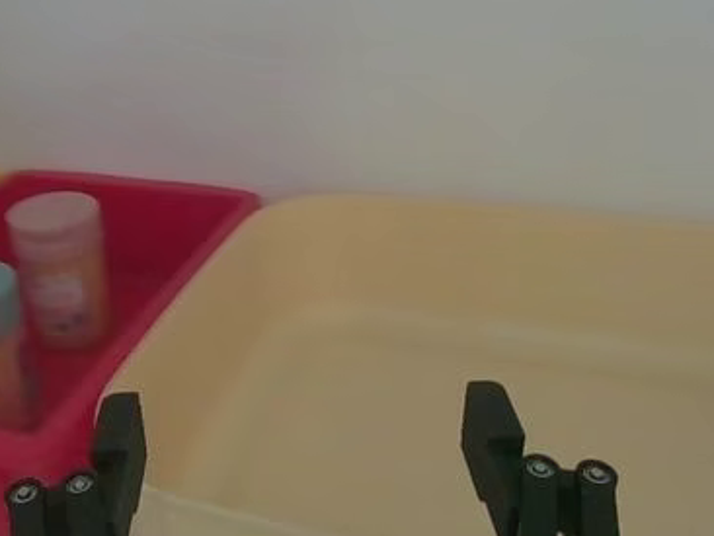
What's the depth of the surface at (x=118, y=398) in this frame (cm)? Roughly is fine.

about 17 centimeters

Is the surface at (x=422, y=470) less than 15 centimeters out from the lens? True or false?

false

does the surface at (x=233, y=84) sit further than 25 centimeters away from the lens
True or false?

true

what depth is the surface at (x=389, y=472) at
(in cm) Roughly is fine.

about 36 centimeters

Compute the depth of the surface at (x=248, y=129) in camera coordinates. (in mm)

about 460 millimeters

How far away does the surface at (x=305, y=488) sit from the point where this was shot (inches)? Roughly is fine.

about 14 inches

